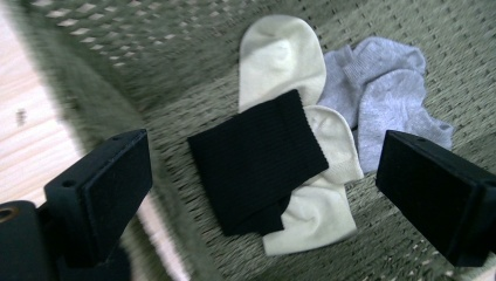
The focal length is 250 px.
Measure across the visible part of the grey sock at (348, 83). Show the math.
True size ≈ 9.1 cm
Opposite edges: (321, 105), (399, 43)
Size in pixels = √((399 − 321)² + (105 − 43)²) = 100 px
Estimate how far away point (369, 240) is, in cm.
22.3
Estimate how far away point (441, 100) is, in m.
0.239
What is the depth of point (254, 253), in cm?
21.9
